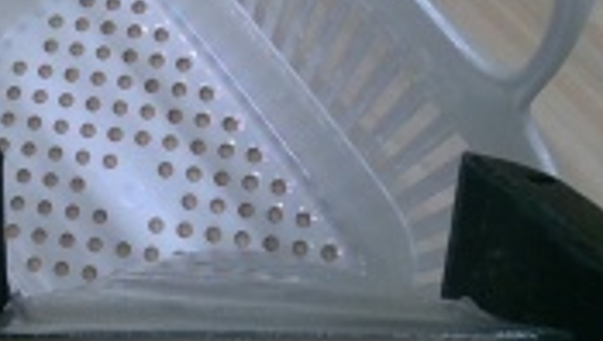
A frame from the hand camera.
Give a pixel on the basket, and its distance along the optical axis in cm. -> (149, 146), 22.4 cm
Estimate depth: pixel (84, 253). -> about 21.5 cm
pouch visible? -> no
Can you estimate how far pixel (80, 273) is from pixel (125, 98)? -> about 5.5 cm
